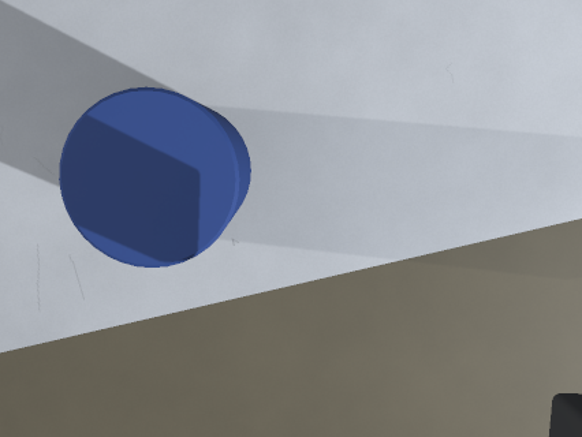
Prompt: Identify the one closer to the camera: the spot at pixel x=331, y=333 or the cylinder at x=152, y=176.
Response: the cylinder at x=152, y=176

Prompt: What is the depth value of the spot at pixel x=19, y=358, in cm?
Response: approximately 22.9 centimetres

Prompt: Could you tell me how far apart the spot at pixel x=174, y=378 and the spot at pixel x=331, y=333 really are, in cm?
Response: approximately 6.7 centimetres

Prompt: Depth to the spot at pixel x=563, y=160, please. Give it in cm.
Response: approximately 22.1 centimetres

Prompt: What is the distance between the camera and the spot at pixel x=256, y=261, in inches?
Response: approximately 8.8 inches

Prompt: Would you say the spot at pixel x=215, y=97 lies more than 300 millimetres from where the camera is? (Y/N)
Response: N

